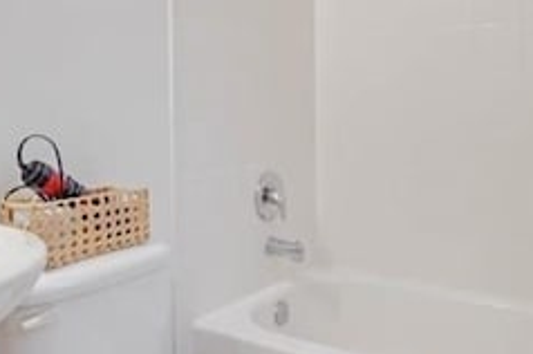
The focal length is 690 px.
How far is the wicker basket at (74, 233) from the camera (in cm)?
133.0
